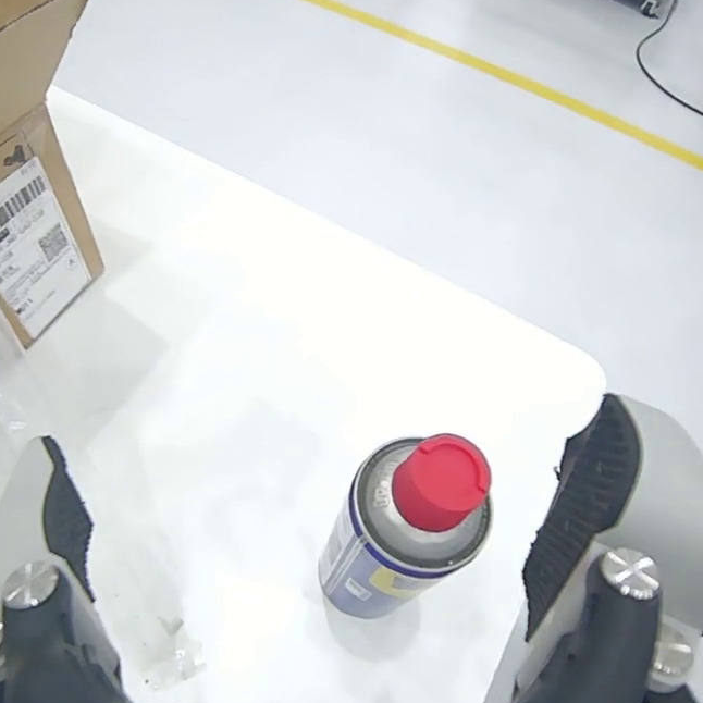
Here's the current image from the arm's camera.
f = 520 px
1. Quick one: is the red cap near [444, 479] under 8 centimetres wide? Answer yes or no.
yes
